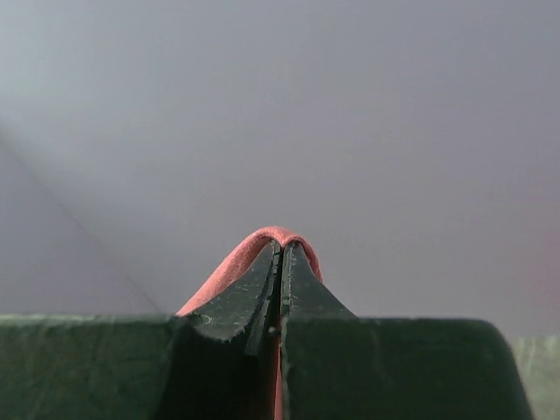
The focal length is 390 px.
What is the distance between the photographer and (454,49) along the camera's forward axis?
18.14 inches

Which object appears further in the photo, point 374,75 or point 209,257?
point 209,257

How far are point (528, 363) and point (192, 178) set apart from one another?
0.69 meters

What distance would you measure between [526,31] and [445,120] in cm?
13.8

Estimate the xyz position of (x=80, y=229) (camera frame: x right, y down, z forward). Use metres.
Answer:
(-0.482, 0.046, 0.956)

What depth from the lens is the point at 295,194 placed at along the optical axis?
2.236 feet

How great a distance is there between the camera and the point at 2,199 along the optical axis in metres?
0.83

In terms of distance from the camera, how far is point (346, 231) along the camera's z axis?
69.3 centimetres

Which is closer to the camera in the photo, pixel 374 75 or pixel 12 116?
pixel 374 75

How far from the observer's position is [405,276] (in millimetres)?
713

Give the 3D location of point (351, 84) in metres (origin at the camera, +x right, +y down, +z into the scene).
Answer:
(0.099, -0.174, 0.529)

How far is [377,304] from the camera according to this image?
0.78 m

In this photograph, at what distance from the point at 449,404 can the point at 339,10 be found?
52.4 centimetres

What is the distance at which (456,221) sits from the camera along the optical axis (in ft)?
1.99

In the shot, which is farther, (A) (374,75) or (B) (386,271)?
(B) (386,271)

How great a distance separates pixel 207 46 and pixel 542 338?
762 mm

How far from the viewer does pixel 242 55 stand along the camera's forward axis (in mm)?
556
